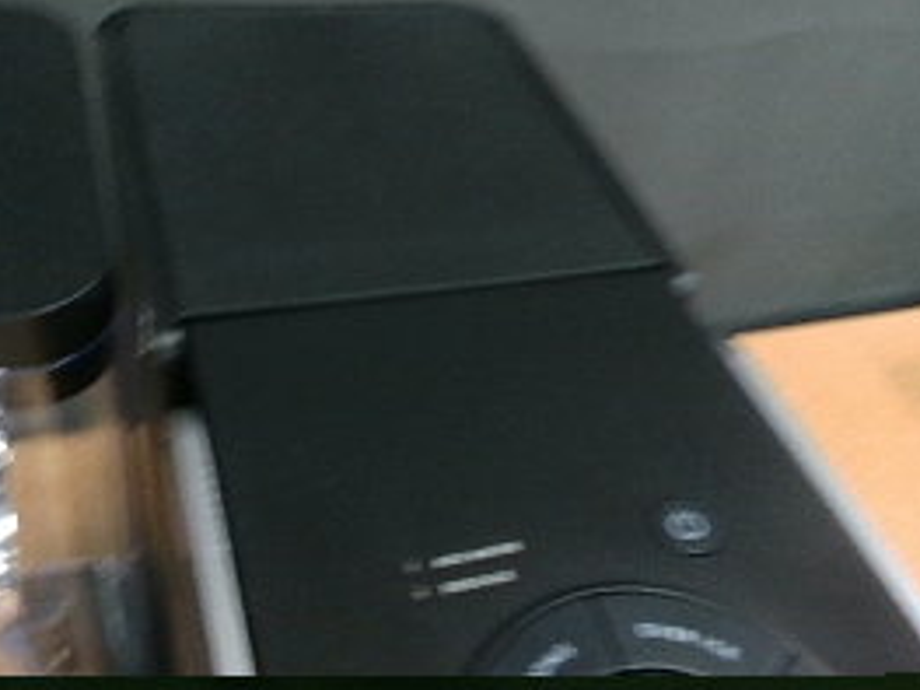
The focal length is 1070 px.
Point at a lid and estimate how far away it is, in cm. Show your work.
Position in the image: (344, 152)
Edge pixels: (128, 167), (566, 117)
Apparent span = sqrt((566 - 128)^2 + (167 - 117)^2) = 441 px
Actual span ≈ 11.3 cm
Distance = focal length * actual span / apparent span = 1070 * 11.3 / 441 = 27.4 cm
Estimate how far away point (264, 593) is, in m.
0.168
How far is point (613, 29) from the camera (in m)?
0.543
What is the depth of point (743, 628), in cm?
17.4
